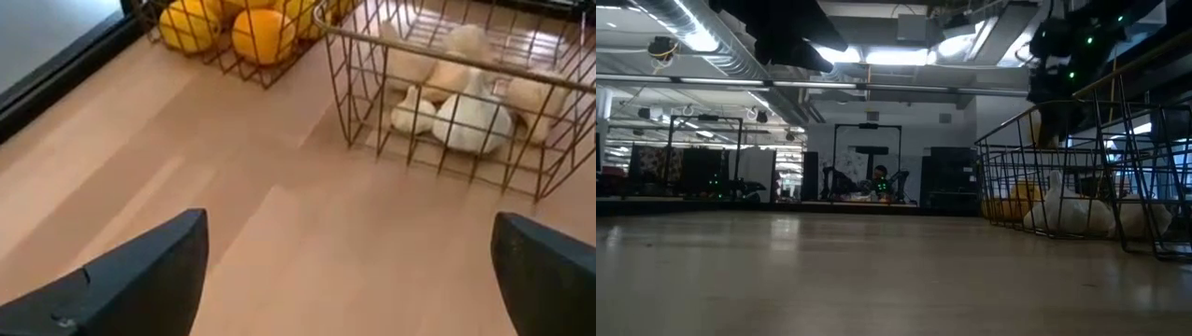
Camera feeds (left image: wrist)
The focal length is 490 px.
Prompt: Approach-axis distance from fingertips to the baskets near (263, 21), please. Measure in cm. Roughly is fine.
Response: around 39 cm

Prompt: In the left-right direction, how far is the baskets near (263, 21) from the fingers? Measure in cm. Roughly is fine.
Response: 5 cm left

